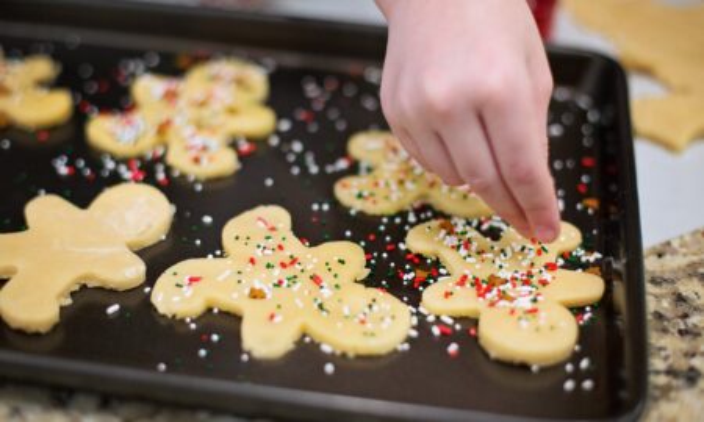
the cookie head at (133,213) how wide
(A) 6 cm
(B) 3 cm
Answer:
B
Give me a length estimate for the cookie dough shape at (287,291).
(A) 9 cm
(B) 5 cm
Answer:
A
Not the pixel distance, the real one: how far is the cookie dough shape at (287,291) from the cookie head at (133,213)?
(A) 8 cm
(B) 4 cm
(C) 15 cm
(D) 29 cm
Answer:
A
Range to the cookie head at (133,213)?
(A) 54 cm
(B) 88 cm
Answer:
A
